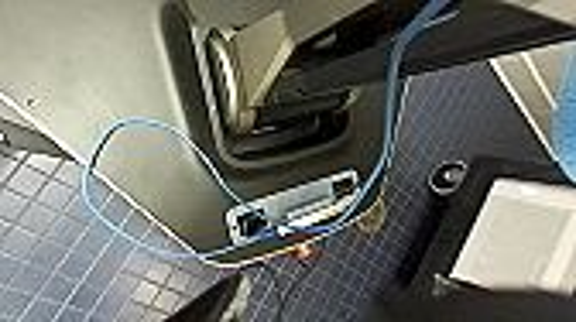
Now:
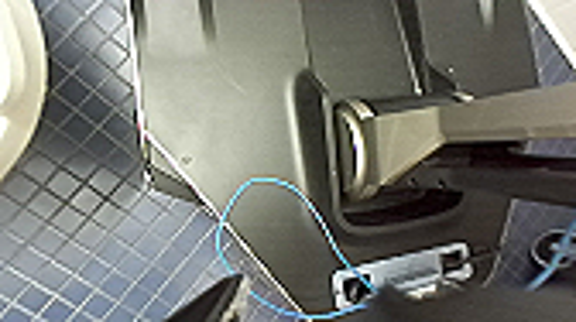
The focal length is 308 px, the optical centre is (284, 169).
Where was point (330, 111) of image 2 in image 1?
[202, 42]
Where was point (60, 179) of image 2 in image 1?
out of view
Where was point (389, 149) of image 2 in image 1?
[251, 69]
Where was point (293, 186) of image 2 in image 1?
[169, 125]
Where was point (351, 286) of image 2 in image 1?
[243, 221]
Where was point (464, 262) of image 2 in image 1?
[355, 187]
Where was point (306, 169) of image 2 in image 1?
[185, 107]
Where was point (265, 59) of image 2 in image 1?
out of view
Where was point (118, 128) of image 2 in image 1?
out of view
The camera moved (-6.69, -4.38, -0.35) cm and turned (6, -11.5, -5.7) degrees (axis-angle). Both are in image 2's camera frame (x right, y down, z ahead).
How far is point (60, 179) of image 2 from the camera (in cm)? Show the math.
Same point in image 1: out of view, so can't triangulate
Depth ~ 61.7 cm
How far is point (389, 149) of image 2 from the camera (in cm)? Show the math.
Same point in image 1: (251, 69)
Lens distortion: small
Corrected for the turn = (251, 69) rotated by (-6, 11.5, 5.7) degrees = (321, 104)
Parallax in x = 321 - 389 = -68 px
Pixels from centre = 321 - 284 = 37 px
Depth = (focal length * move right - pixels from centre * move ahead) / parallax = (308 * (-6.69) - 37 * (-0.35)) / (-68) = (-2060.52 - (-12.95)) / (-68) = -2047.57 / (-68) = 30.1 cm
